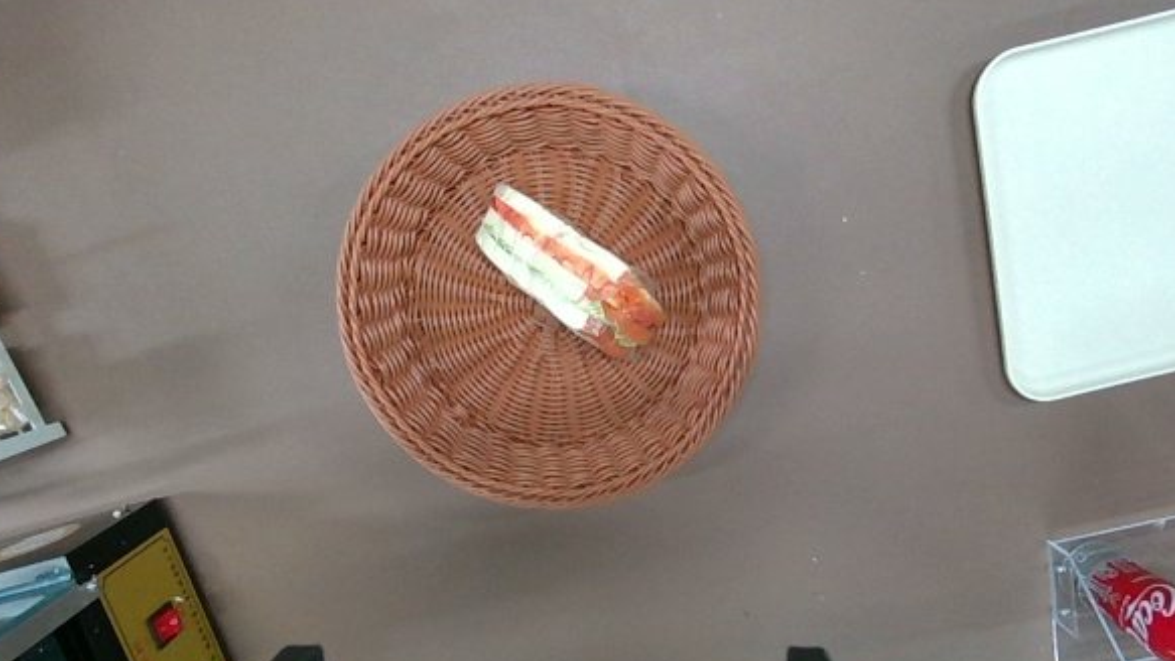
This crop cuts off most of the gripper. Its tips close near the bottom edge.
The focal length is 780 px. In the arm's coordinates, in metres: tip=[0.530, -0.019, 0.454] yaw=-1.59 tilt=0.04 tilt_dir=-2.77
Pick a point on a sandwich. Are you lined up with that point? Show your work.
Sandwich: at (567, 277)
Going straight down, the gripper lands at: (592, 363)
Error right in the picture ≈ -0.013 m
Error up in the picture ≈ 0.069 m
Picture right, in the arm's axes = (cos(yaw), sin(yaw)) = (cos(-1.59), sin(-1.59)) = (-0.019, -1.000)
Picture up, in the arm's axes = (-sin(yaw), cos(yaw)) = (1.000, -0.019)
Move = error right × picture right + error up × picture up = -0.013 × (-0.019, -1.000) + 0.069 × (1.000, -0.019) = (0.069, 0.012) m
New position = tip + move = (0.530, -0.019) + (0.069, 0.012) = (0.599, -0.007) m
Length of the move = √(0.069² + 0.012²) = 0.070 m
Lined up (within 0.02 m)? 0.070 ≥ 0.02, so no
